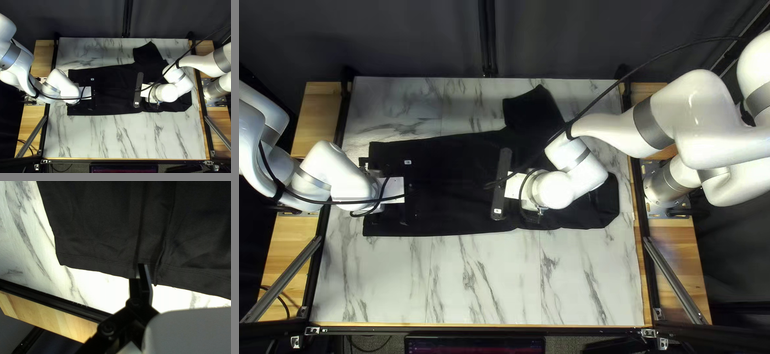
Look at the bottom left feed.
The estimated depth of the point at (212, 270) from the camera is 18.8 centimeters.
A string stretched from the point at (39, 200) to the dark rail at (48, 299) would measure 18.7 centimeters.
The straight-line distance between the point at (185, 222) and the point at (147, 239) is 4.4 centimeters.
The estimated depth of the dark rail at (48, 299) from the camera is 33.3 centimeters.
